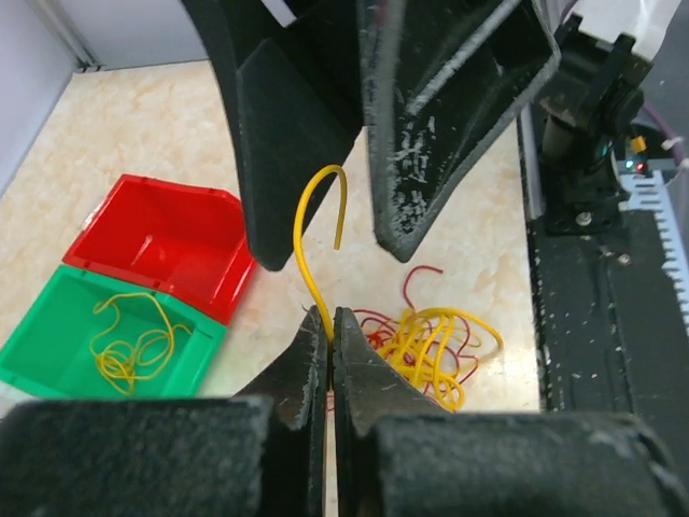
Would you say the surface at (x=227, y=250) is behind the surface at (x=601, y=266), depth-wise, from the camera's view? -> Yep
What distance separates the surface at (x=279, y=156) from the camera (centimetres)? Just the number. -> 16.2
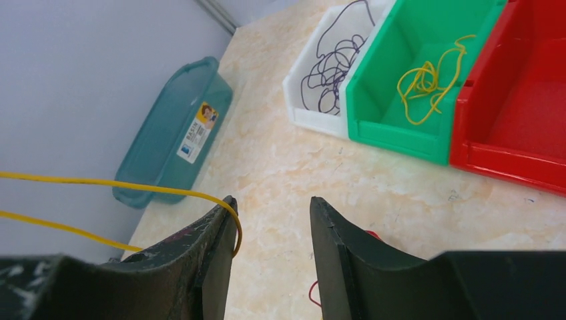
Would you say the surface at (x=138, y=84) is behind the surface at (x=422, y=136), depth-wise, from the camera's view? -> Yep
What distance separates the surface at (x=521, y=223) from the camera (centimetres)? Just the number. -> 24.2
